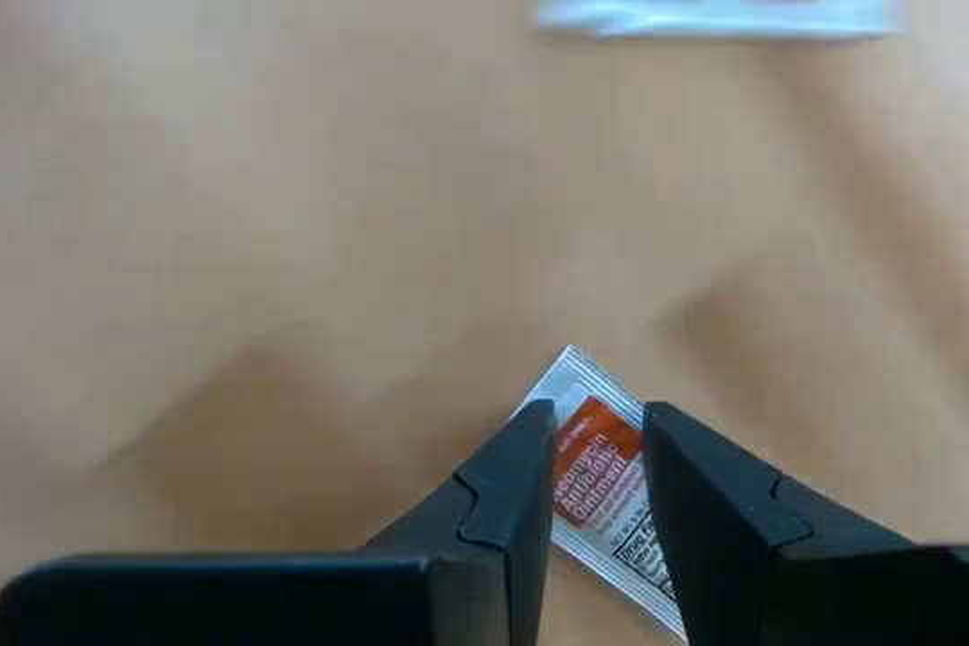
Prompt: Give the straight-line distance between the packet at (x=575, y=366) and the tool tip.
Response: 1.9 cm

